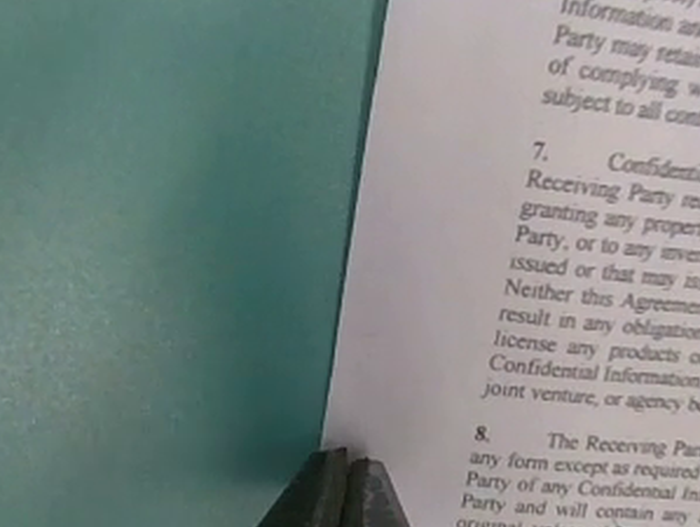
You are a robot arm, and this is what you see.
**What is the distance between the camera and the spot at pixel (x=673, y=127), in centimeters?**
14.5 cm from the camera.

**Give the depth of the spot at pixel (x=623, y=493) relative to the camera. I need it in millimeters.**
The camera is 162 mm from the spot at pixel (x=623, y=493).

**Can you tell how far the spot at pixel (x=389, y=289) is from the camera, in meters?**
Its depth is about 0.148 m.

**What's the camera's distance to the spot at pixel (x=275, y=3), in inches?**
Its depth is about 5.3 in.

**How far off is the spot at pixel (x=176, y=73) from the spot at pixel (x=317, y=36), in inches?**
0.8 in or so.

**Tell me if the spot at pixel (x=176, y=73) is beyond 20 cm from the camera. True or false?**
false

